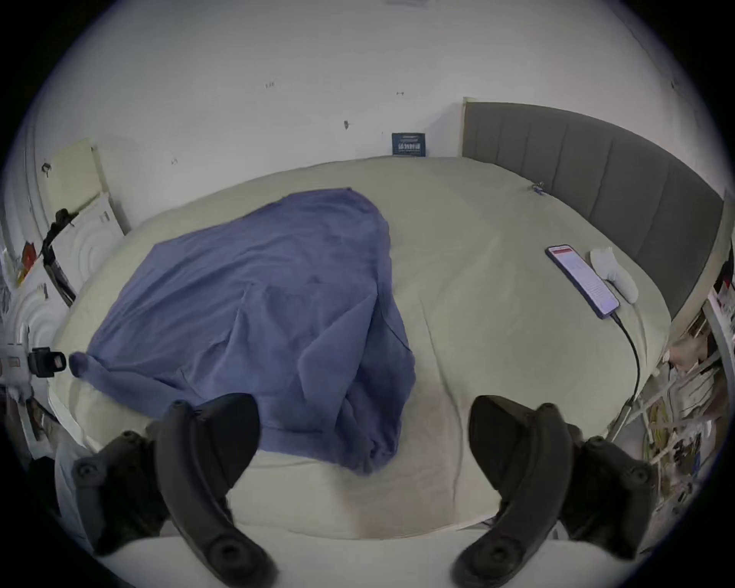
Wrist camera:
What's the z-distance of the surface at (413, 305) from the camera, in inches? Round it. It's roughly 9 inches from the lens.
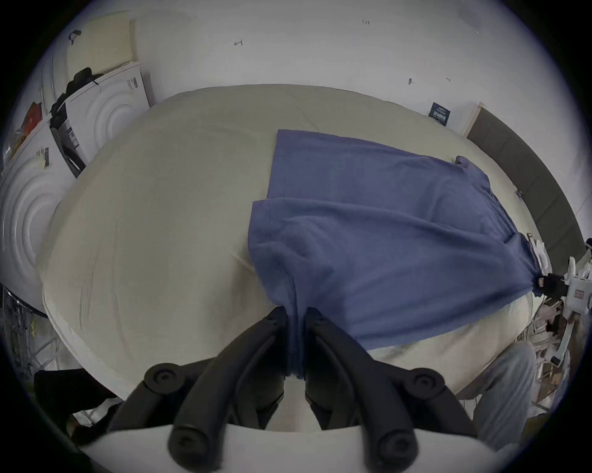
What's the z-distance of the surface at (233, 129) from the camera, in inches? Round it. It's roughly 12 inches from the lens.
